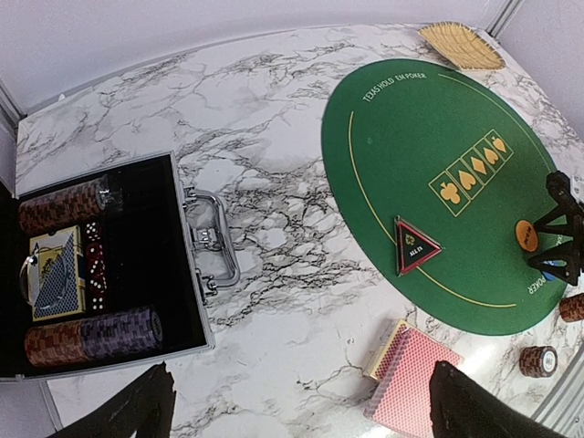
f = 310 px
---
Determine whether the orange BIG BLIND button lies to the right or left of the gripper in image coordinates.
right
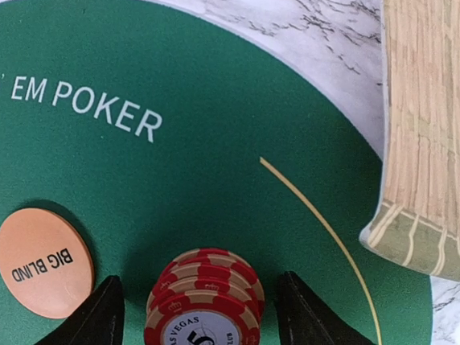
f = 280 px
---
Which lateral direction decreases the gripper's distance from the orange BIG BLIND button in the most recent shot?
left
